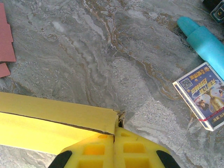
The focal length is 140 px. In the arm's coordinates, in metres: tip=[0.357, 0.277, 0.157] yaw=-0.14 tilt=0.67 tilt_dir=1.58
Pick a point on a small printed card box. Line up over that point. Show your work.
Small printed card box: at (203, 95)
Going straight down, the gripper lands at: (123, 123)
Error right in the picture ≈ 0.123 m
Error up in the picture ≈ 0.042 m
Picture right, in the arm's axes = (cos(yaw), sin(yaw)) = (cos(-0.14), sin(-0.14)) = (0.990, -0.140)
Picture up, in the arm's axes = (-sin(yaw), cos(yaw)) = (0.140, 0.990)
Move = error right × picture right + error up × picture up = 0.123 × (0.990, -0.140) + 0.042 × (0.140, 0.990) = (0.128, 0.024) m
New position = tip + move = (0.357, 0.277) + (0.128, 0.024) = (0.485, 0.301) m
Length of the move = √(0.128² + 0.024²) = 0.130 m
Lined up already (within 0.02 m)? 0.130 ≥ 0.02, so no
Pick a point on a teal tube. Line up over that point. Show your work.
Teal tube: at (205, 42)
Going straight down, the gripper lands at: (123, 123)
Error right in the picture ≈ 0.131 m
Error up in the picture ≈ 0.122 m
Picture right, in the arm's axes = (cos(yaw), sin(yaw)) = (cos(-0.14), sin(-0.14)) = (0.990, -0.140)
Picture up, in the arm's axes = (-sin(yaw), cos(yaw)) = (0.140, 0.990)
Move = error right × picture right + error up × picture up = 0.131 × (0.990, -0.140) + 0.122 × (0.140, 0.990) = (0.147, 0.102) m
New position = tip + move = (0.357, 0.277) + (0.147, 0.102) = (0.504, 0.379) m
Length of the move = √(0.147² + 0.102²) = 0.179 m
Lined up already (within 0.02 m)? 0.179 ≥ 0.02, so no
